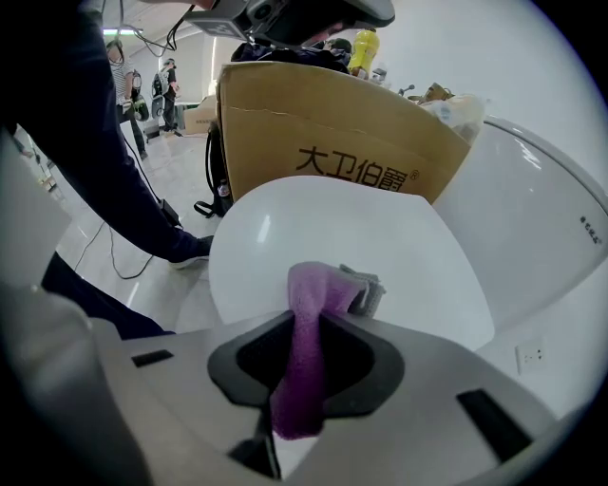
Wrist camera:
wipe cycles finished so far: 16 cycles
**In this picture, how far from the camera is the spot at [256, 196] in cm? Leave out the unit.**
22.3

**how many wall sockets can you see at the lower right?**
There is one wall socket.

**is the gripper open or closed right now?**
closed on something soft

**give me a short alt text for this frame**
Gripper holding purple fabric near a cardboard box

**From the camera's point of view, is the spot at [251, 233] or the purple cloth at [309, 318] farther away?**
spot at [251, 233]

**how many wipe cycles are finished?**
16 cycles

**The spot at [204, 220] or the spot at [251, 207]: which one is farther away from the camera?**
spot at [204, 220]

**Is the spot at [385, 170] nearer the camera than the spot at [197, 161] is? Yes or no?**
yes

